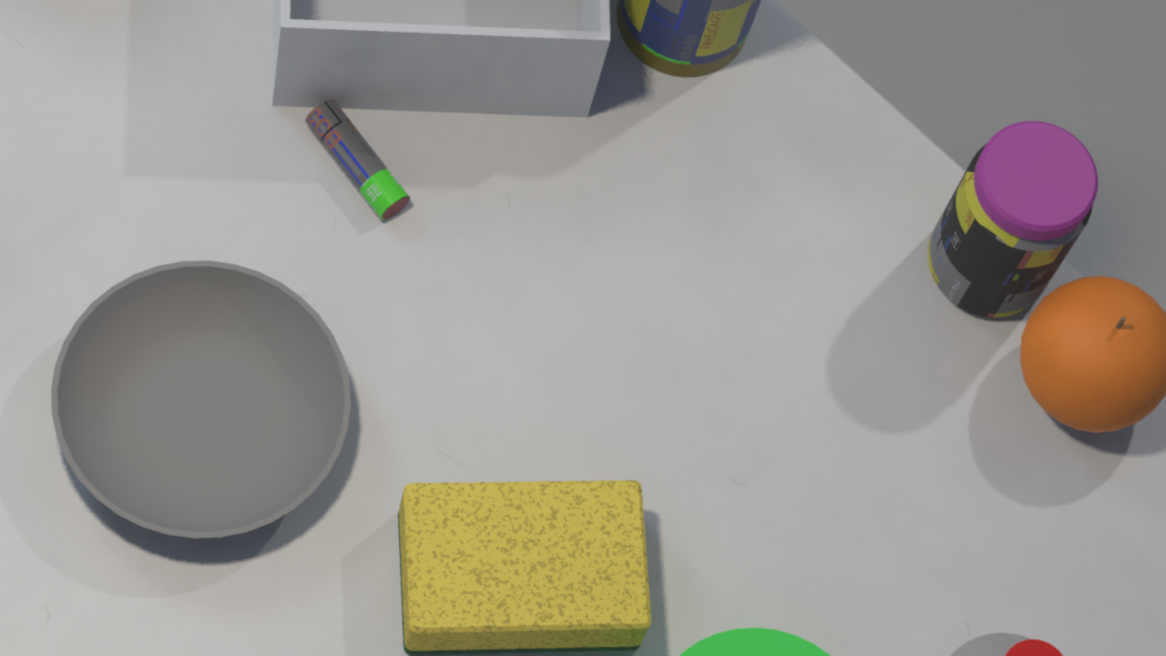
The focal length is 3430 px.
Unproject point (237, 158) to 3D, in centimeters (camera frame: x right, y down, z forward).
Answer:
(-17.3, -8.5, 171.8)

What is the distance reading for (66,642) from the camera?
1611 mm

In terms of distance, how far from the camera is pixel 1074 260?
8.352 ft

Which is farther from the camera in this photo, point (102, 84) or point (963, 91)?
point (963, 91)

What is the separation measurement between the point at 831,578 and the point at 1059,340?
0.526 ft

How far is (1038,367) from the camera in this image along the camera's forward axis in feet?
5.506

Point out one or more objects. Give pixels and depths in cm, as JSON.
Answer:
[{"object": "battery", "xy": [357, 159], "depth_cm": 170.6}, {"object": "bowl", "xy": [201, 399], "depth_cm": 166.2}]

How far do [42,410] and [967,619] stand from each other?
46.0 cm

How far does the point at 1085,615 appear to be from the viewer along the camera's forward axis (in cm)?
168.2

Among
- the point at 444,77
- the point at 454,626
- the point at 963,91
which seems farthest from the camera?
the point at 963,91

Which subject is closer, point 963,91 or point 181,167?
point 181,167

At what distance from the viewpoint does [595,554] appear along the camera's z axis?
5.319 ft

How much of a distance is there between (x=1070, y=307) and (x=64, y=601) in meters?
0.506

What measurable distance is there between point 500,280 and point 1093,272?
93.3 centimetres

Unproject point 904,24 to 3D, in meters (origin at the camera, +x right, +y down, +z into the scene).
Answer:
(0.244, -0.231, 2.604)

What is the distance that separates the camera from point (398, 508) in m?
1.658

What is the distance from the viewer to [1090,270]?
2.544m

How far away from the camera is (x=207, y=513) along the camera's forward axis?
64.25 inches
